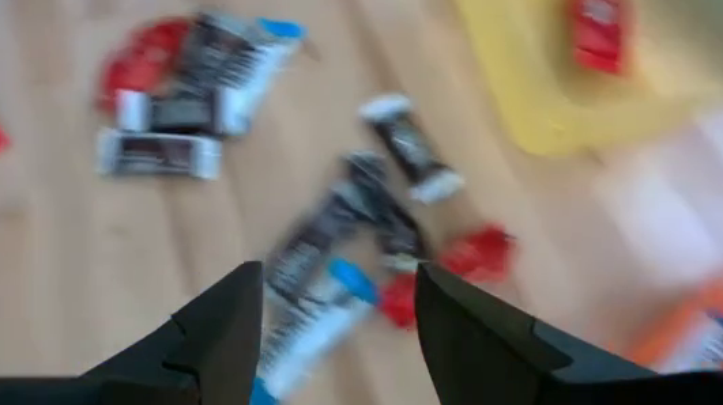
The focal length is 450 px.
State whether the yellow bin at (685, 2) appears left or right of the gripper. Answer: right
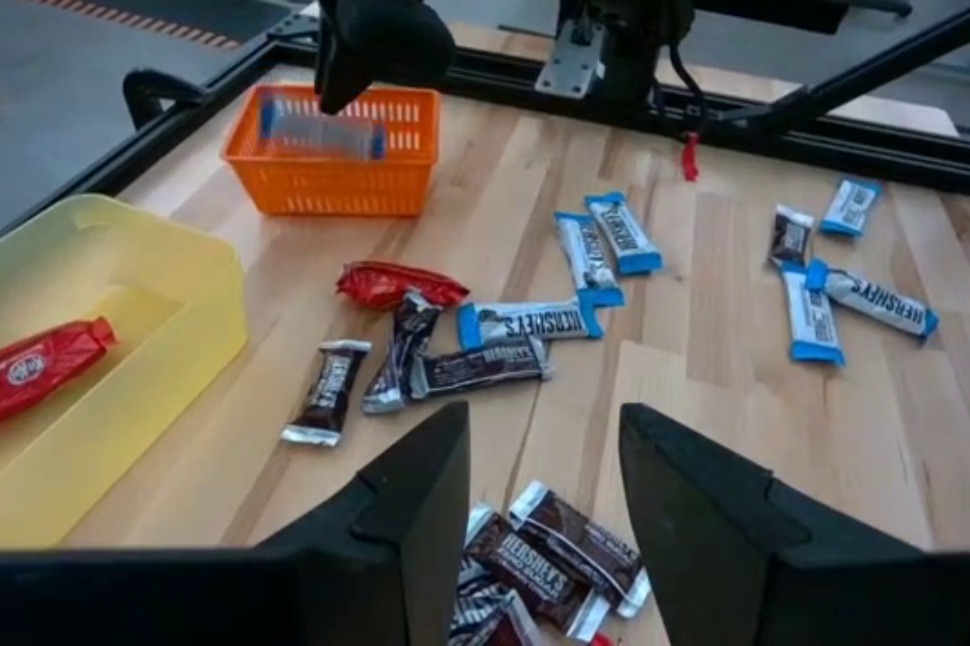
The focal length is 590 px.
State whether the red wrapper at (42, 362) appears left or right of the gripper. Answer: left
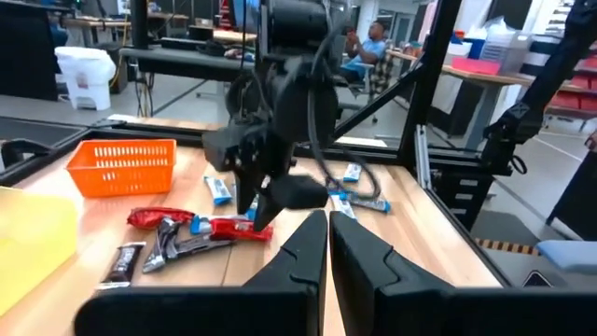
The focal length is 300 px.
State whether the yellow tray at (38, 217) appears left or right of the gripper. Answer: left
